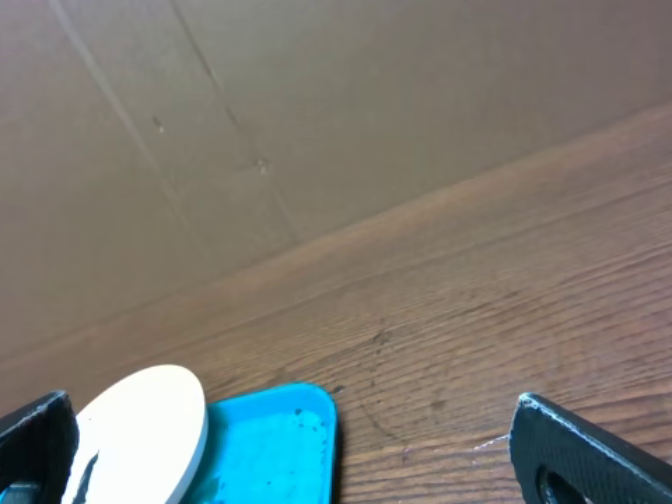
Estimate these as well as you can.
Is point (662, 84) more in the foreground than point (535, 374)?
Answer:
no
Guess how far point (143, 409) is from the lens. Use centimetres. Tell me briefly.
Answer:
41.6 centimetres, roughly.
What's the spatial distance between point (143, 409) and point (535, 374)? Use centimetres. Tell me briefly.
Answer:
Straight line: 33.8 centimetres.
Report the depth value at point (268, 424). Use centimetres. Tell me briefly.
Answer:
It's roughly 36.6 centimetres from the lens.
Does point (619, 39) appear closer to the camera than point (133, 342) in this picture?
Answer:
yes
